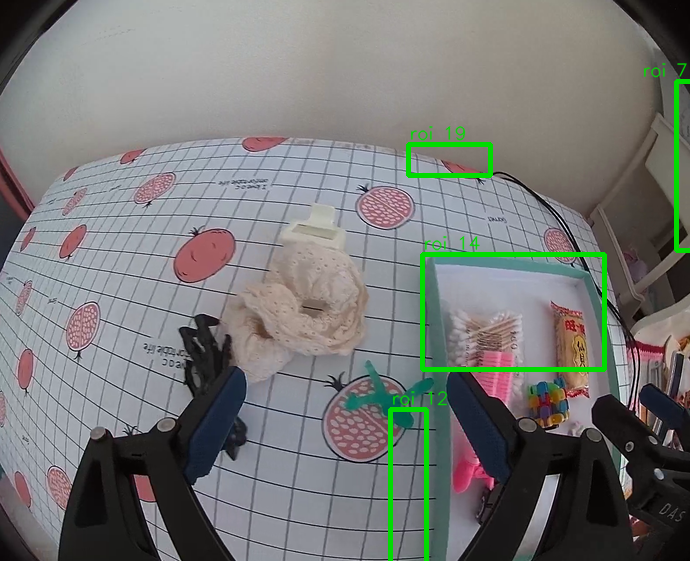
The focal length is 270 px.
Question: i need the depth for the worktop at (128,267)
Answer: approximately 235 millimeters

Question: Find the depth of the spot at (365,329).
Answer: approximately 215 millimeters

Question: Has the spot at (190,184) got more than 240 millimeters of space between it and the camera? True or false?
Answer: true

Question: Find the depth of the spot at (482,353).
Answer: approximately 173 millimeters

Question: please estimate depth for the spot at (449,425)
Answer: approximately 152 millimeters

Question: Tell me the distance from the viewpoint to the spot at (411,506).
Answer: approximately 143 millimeters

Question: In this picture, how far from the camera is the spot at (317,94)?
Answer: approximately 354 millimeters

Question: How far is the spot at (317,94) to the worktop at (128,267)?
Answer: approximately 368 millimeters

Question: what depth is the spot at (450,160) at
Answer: approximately 412 millimeters

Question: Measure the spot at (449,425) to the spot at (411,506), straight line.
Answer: approximately 74 millimeters

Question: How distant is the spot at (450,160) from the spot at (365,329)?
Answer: approximately 362 millimeters

